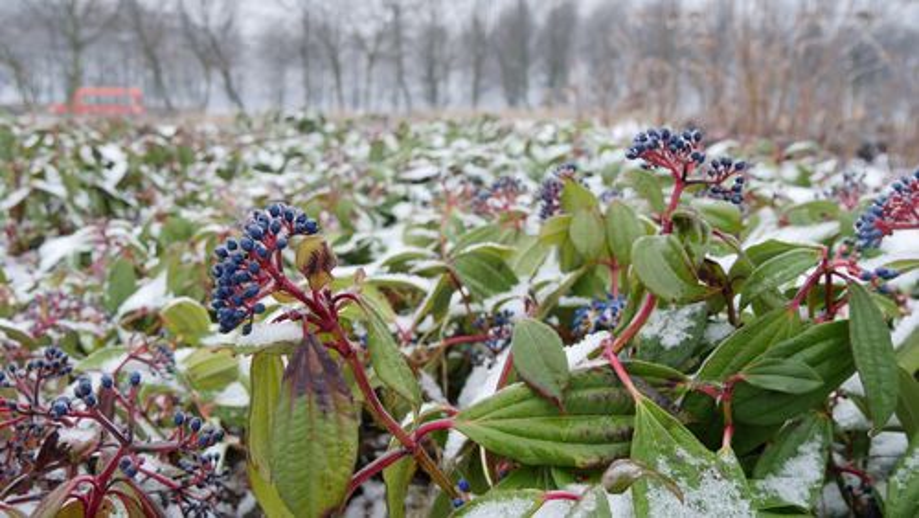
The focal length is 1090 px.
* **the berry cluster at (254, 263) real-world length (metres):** 0.079
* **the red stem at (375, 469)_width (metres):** 0.006
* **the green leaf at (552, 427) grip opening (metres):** 0.055
